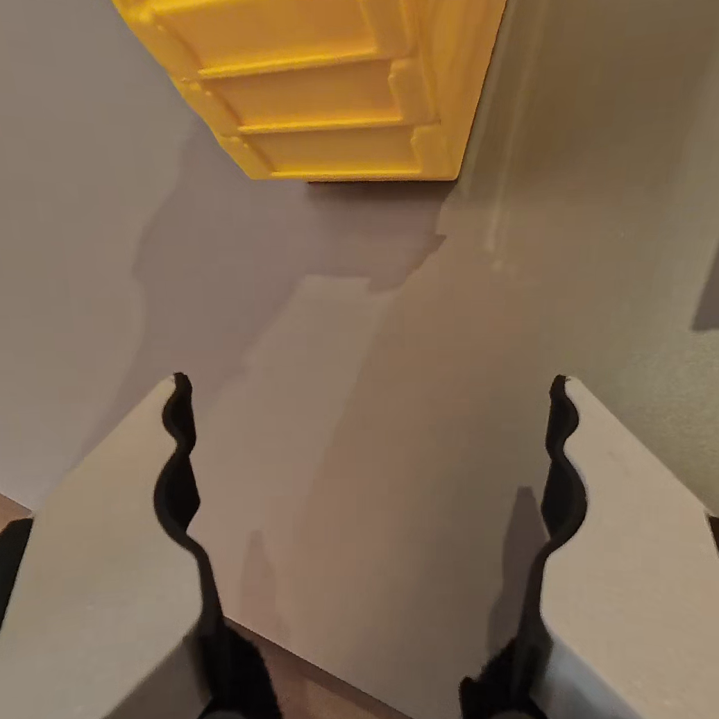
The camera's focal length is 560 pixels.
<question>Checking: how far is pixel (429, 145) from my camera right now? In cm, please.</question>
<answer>21.2 cm</answer>
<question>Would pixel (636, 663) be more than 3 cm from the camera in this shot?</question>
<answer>yes</answer>
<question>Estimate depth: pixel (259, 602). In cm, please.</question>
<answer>21.2 cm</answer>
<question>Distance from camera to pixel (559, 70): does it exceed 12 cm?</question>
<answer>yes</answer>
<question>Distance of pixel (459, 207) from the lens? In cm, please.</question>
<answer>25.3 cm</answer>
